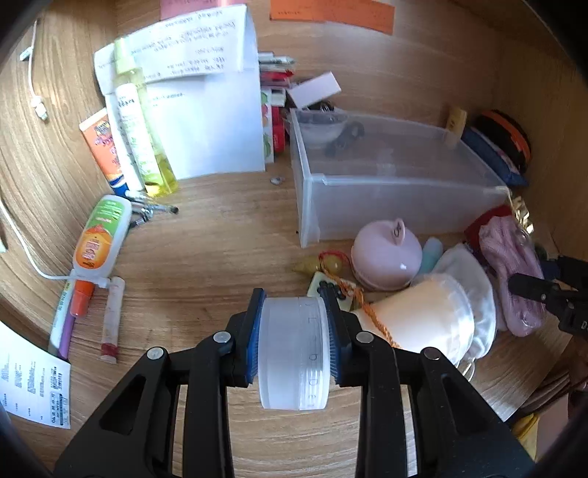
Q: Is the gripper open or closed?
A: The gripper is closed around a small whitish container.
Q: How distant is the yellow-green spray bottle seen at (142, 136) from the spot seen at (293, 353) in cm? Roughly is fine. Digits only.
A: 26
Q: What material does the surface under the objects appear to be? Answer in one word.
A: Wood
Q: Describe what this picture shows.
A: A black gripper holds a small whitish container over a cluttered wood-grain surface with a clear plastic bin, a round pinkish case, tubes, bottles and papers around it.
